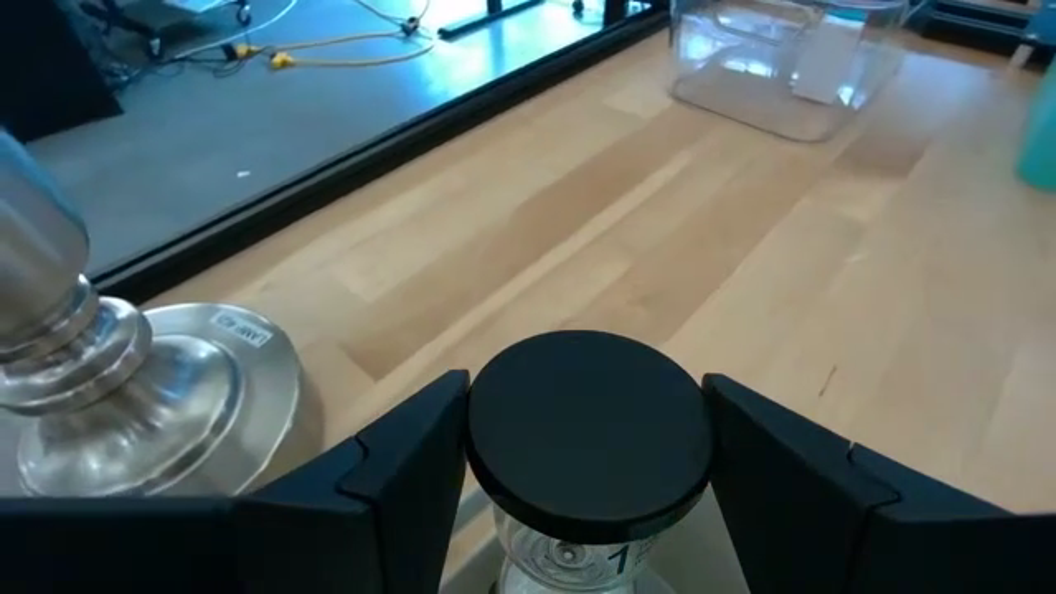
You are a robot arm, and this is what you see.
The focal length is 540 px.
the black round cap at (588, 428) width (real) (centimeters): 4
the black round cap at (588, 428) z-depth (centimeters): 9
